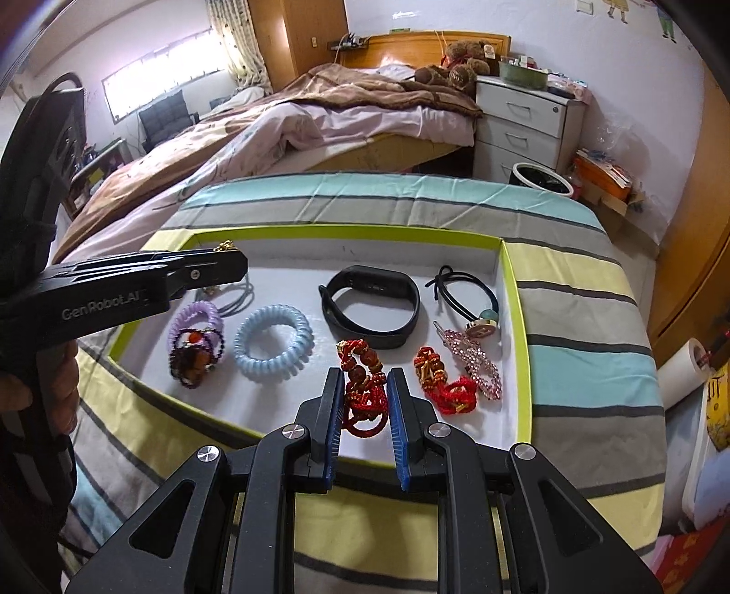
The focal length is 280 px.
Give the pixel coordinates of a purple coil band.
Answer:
[195, 316]

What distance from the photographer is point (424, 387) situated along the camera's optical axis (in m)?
0.147

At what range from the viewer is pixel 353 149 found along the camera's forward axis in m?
0.770

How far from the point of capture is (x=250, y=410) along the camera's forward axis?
0.500 feet

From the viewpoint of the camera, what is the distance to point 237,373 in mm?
169

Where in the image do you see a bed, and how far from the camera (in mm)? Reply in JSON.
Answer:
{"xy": [292, 123], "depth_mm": 631}

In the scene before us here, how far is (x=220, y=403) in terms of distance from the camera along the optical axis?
15.6 centimetres

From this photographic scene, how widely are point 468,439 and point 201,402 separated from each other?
0.164 m

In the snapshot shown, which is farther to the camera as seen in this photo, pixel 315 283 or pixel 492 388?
pixel 315 283

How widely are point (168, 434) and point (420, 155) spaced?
1.089 meters

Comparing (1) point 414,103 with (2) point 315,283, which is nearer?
(2) point 315,283

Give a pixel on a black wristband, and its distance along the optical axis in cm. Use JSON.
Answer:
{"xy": [372, 304], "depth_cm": 19.3}

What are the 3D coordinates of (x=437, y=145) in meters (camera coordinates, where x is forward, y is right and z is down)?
(0.937, 0.292, -0.626)

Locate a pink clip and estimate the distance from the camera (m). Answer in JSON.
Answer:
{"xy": [477, 358], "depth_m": 0.150}

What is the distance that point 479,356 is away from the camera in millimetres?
151

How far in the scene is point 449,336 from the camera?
0.162 meters

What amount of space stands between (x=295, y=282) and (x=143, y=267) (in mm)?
135

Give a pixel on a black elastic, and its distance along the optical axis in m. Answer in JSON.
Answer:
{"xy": [465, 295], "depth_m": 0.189}

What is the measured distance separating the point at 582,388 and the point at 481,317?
0.086 metres

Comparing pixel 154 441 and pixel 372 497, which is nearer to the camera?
pixel 372 497

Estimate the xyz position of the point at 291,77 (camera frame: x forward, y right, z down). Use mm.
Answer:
(1673, -584, -1873)

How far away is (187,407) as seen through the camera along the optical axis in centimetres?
12.2

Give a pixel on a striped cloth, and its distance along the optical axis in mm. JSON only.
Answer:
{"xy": [579, 320], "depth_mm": 163}
